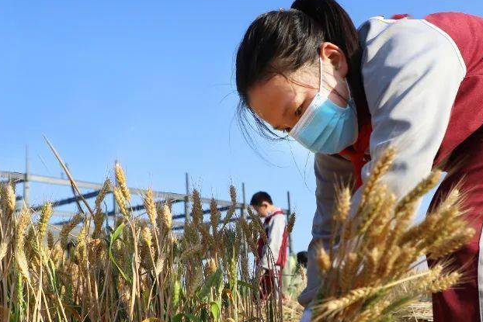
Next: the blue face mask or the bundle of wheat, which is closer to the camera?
the bundle of wheat

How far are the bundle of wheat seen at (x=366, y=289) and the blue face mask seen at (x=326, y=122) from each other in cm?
approx. 56 centimetres

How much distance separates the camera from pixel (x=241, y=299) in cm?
approx. 219 centimetres

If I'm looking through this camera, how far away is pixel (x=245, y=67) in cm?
approx. 196 centimetres

